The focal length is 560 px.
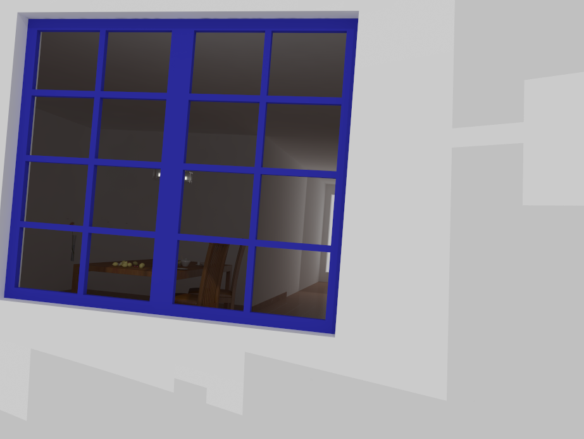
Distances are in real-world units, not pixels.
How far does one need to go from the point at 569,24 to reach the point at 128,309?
232 centimetres

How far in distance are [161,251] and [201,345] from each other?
49 centimetres

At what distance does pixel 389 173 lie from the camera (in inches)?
95.1

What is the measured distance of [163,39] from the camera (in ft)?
13.5

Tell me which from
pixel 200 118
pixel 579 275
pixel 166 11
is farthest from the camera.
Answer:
pixel 200 118

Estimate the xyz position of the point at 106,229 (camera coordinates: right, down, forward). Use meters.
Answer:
(-0.91, 0.05, 2.74)

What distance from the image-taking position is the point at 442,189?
2.37 metres

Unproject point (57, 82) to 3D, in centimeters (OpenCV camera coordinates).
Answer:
(-239, -139, 569)

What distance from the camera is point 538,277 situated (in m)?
2.29

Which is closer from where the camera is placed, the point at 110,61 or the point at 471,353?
the point at 471,353

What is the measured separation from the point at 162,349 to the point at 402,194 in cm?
129

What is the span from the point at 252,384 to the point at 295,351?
245 mm

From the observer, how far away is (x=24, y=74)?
286 cm

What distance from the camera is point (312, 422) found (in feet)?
7.98

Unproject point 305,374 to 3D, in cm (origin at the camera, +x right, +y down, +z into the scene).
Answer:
(6, 67, 245)

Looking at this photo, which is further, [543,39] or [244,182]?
[244,182]

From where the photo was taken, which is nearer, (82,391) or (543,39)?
(543,39)

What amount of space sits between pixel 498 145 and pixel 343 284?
871 millimetres

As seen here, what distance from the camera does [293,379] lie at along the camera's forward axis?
2.46m

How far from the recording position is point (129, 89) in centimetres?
576

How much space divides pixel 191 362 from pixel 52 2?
73.8 inches

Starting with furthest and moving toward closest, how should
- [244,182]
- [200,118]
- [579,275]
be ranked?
[244,182]
[200,118]
[579,275]

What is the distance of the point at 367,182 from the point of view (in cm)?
243
